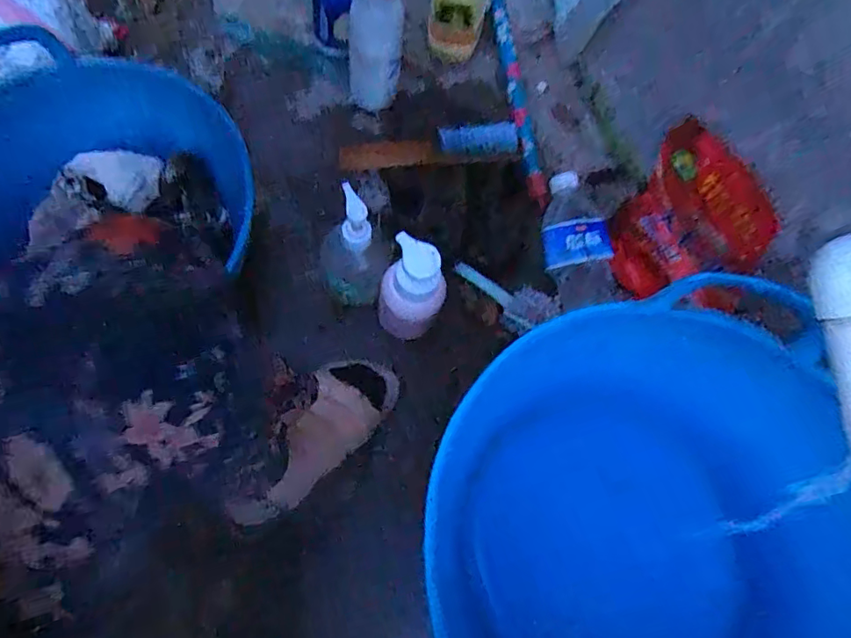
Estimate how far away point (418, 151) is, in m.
0.622
